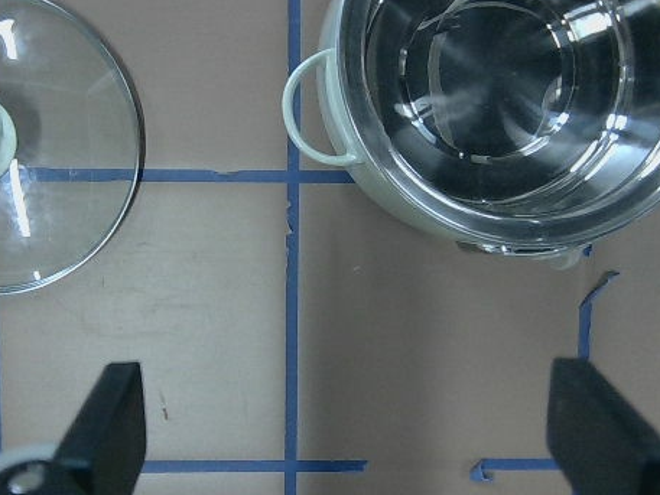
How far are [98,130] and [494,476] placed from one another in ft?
1.399

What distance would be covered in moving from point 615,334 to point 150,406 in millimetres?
383

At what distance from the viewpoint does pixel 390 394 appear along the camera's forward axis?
560 millimetres

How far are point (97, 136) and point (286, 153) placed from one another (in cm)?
14.8

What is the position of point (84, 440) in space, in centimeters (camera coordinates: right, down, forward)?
(-4.1, 3.2, 11.1)

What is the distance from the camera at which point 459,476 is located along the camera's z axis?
1.881 feet

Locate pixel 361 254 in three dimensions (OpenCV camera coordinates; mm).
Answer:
(25, 6, 543)

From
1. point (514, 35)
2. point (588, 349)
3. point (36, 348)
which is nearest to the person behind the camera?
point (514, 35)

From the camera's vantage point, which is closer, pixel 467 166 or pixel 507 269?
pixel 467 166

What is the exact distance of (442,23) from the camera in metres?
0.491

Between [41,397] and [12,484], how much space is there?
0.486 metres

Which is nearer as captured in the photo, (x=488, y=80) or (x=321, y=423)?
(x=488, y=80)

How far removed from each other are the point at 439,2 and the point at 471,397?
1.026ft

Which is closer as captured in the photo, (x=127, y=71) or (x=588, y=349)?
(x=127, y=71)

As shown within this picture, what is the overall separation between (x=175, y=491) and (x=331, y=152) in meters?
0.304

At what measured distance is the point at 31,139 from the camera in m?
0.509

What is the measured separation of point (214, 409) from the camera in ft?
1.804

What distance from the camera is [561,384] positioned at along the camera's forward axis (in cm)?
14.1

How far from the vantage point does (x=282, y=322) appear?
1.788 ft

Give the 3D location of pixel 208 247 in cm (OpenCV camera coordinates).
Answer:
(-9.6, 0.0, 53.2)

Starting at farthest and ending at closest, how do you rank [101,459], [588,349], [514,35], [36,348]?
[588,349] → [36,348] → [514,35] → [101,459]

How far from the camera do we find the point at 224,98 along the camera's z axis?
0.518 m

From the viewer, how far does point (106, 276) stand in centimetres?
52.9
